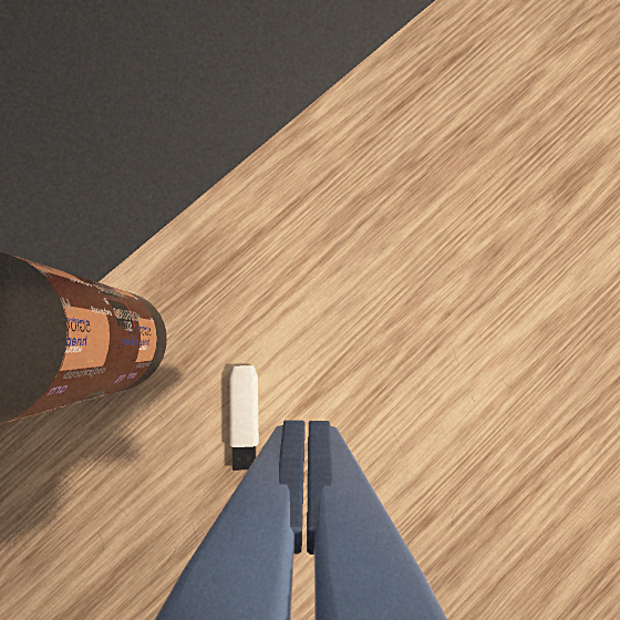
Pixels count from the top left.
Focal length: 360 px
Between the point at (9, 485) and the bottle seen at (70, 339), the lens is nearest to the bottle seen at (70, 339).
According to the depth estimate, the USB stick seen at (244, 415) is 7.4 in from the camera.
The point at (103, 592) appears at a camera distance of 7.2 in.
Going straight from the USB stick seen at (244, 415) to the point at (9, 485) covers 5.0 in.
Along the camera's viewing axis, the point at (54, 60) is 8.3 in out.
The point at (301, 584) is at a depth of 7.4 in.
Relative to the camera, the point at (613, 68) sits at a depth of 8.8 in.
